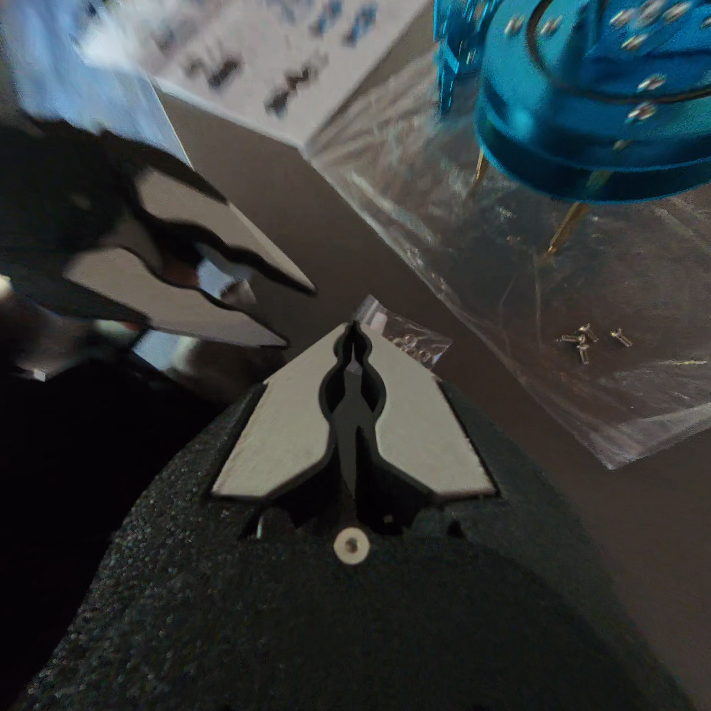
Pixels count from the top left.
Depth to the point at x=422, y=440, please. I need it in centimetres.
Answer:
7.5
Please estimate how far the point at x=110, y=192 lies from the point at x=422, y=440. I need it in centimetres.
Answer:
19.1
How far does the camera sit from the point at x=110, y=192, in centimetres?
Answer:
15.1
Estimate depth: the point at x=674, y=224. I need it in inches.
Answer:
6.5
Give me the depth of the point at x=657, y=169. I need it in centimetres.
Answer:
11.1
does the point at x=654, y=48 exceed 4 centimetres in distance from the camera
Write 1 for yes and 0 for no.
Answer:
1
